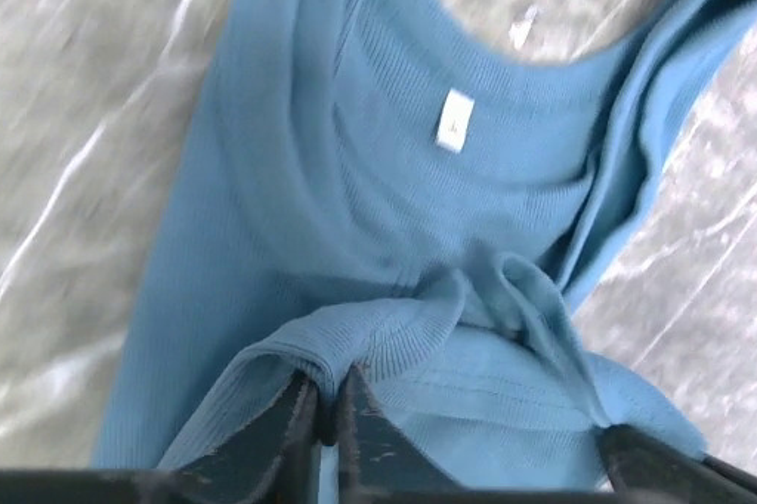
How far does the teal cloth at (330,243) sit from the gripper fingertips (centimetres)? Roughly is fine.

5 centimeters

